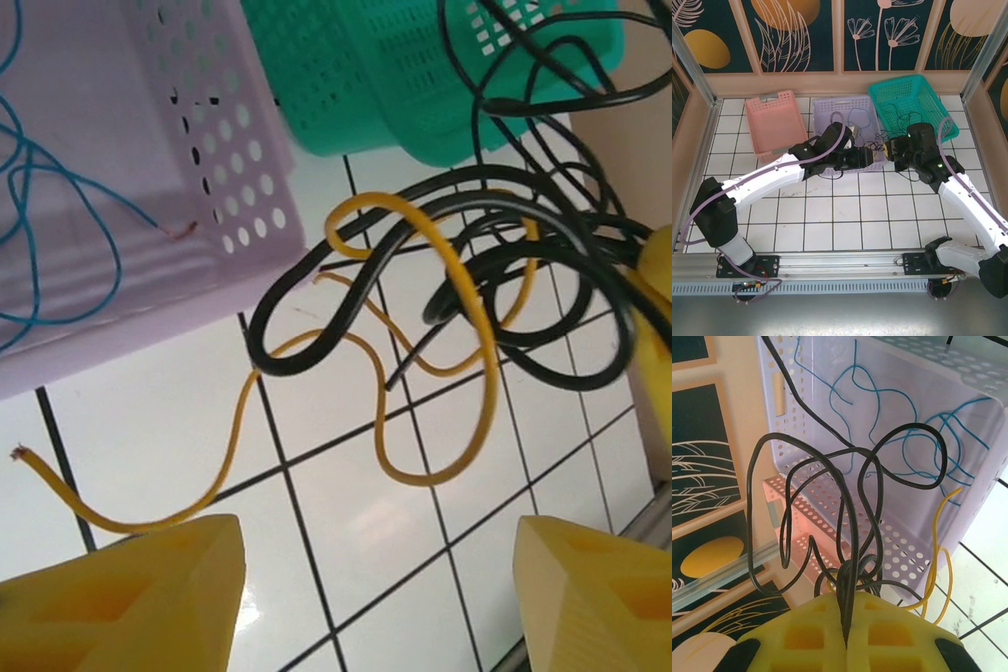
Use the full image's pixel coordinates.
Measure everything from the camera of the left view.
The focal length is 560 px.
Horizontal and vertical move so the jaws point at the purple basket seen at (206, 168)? left by 8.0cm / up by 2.9cm
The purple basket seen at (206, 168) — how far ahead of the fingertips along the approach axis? approx. 19.8cm
